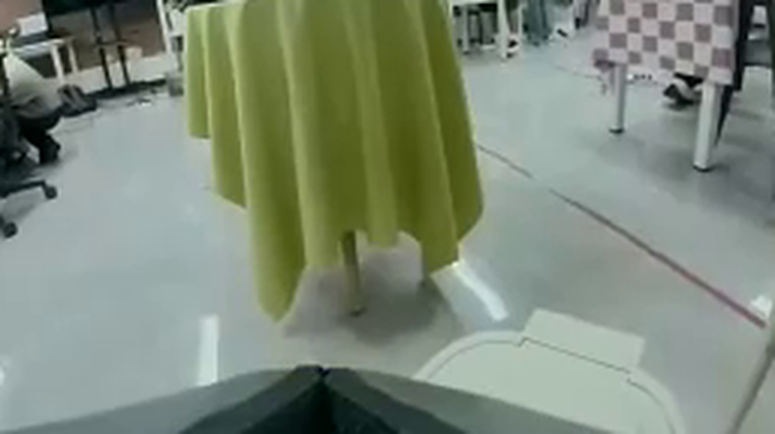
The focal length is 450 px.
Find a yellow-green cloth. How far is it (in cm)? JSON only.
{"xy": [336, 122], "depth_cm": 85.5}
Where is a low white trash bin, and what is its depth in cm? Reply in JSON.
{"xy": [559, 378], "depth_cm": 32.8}
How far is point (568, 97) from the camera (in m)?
2.410
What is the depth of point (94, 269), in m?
1.362
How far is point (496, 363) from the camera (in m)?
0.352
